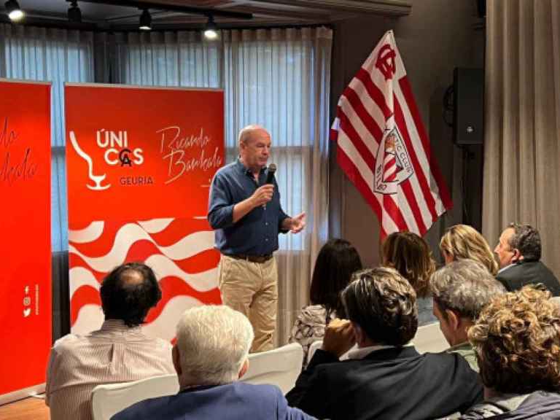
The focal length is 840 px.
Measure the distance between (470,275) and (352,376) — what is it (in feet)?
2.04

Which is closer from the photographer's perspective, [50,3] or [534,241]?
[534,241]

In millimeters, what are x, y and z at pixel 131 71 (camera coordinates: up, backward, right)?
(1088, -6615, -1168)

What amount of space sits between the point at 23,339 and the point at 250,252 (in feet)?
4.80

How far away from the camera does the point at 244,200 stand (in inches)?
183

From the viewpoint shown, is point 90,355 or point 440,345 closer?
point 90,355

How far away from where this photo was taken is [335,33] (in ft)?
19.7

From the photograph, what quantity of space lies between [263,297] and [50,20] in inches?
115

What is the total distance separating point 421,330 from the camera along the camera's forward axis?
3.24 metres

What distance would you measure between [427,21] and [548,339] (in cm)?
425

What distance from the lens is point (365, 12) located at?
5.47m

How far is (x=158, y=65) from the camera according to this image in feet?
21.4

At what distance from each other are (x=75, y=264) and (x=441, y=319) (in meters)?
3.27

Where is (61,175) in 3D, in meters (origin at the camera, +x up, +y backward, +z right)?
(0.26, -6.28, -1.63)

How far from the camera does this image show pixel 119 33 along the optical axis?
6633mm

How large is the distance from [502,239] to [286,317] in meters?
2.25

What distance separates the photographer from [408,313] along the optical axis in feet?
7.64

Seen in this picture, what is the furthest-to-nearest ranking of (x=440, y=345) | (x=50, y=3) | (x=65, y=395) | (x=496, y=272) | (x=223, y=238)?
(x=50, y=3), (x=223, y=238), (x=496, y=272), (x=440, y=345), (x=65, y=395)

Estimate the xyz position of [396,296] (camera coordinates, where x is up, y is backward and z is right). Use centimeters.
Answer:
(-24, -234, 33)

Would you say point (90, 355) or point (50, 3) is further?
point (50, 3)

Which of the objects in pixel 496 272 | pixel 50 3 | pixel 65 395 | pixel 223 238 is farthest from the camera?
pixel 50 3

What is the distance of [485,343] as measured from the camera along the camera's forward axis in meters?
1.90

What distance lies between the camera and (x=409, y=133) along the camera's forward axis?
5577 mm
